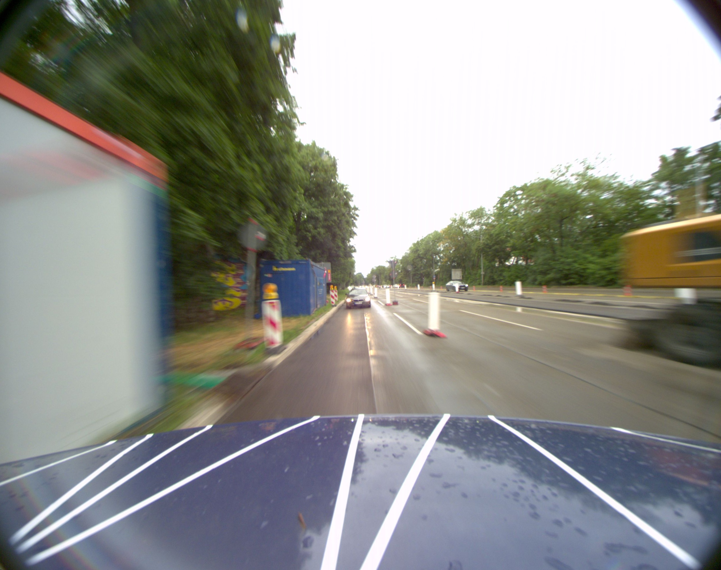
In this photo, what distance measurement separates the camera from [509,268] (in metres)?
46.6

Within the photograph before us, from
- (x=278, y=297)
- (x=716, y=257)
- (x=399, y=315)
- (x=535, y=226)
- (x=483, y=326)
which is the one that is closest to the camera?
(x=716, y=257)

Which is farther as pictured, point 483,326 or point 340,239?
point 340,239

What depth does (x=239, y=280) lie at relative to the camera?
17.2m

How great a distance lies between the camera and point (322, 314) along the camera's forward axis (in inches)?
554

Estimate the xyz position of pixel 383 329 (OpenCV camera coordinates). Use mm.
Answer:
(819, 1565, 9581)

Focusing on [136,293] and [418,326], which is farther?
[418,326]

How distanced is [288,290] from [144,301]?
32.3ft

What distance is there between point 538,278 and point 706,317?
36.9 m

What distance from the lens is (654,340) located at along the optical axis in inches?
180

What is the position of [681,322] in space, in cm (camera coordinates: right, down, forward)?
(525, 58, 416)

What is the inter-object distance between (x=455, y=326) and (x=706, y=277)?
5.95 meters

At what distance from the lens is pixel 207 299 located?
747 cm

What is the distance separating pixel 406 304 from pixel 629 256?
1528 cm

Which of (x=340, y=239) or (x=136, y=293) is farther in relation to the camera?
(x=340, y=239)

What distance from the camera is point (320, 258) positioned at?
31.5 meters

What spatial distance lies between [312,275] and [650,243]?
11.5 metres

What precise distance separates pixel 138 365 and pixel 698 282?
305 inches

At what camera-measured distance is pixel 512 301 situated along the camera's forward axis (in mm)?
18303

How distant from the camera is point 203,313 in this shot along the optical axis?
7.32 m

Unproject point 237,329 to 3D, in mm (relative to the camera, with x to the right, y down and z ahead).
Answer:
(-4894, 1659, 9999)

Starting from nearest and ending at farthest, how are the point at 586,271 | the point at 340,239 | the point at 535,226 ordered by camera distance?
the point at 586,271 → the point at 535,226 → the point at 340,239

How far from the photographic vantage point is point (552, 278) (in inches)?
1249
